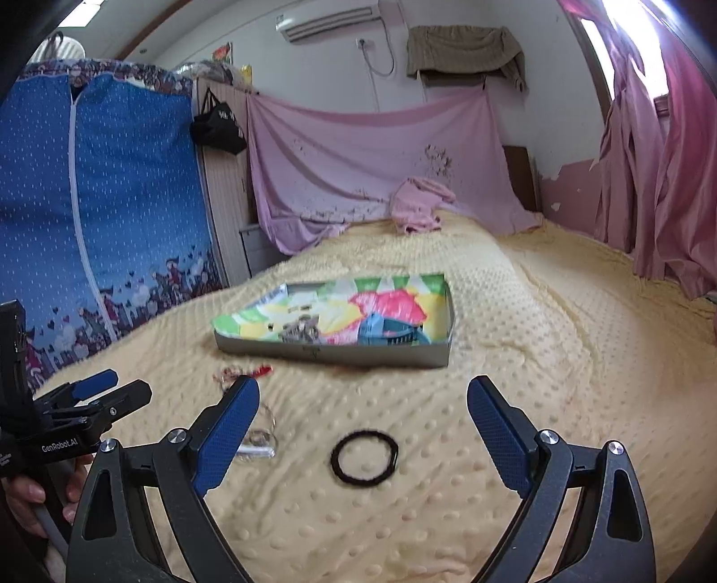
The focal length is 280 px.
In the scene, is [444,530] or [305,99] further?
[305,99]

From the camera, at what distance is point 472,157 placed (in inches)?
58.46

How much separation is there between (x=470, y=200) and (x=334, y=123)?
3.405 ft

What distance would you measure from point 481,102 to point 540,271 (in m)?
1.437

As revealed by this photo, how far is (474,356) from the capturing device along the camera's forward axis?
31.1 centimetres

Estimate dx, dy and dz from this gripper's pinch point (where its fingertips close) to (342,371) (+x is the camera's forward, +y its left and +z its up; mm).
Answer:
(194, 22, -45)

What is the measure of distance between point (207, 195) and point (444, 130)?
1512mm

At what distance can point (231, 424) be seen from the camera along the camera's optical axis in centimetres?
7.9

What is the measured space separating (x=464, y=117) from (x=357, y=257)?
1399 millimetres

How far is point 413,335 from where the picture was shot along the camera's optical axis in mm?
338

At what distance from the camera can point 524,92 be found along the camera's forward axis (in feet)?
3.909

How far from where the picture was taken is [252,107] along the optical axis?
1.550 m

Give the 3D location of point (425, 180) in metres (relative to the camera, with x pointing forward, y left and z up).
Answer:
(1.380, -0.360, 0.670)

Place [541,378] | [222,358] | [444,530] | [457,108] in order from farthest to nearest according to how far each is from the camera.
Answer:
1. [457,108]
2. [222,358]
3. [541,378]
4. [444,530]

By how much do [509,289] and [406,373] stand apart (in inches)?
13.20

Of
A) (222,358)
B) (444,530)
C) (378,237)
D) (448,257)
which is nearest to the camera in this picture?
(444,530)

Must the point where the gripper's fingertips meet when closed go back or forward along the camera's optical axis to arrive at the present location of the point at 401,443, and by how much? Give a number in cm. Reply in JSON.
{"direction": "forward", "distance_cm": 7.7}

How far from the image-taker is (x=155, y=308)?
0.891 m

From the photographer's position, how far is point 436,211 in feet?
4.148

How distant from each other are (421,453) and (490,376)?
12.2 cm

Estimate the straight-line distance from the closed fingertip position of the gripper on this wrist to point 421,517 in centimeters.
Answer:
12.1

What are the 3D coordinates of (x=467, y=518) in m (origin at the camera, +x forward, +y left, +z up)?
(0.136, -0.074, -0.149)

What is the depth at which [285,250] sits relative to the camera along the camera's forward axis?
4.916ft

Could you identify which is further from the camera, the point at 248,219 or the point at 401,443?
the point at 248,219

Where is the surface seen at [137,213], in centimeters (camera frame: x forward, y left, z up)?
(80.1, 90.1, 36.2)

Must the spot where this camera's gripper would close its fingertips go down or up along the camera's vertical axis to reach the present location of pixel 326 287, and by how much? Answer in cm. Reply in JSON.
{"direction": "up", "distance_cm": 6.9}

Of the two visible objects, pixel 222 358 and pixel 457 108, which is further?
pixel 457 108
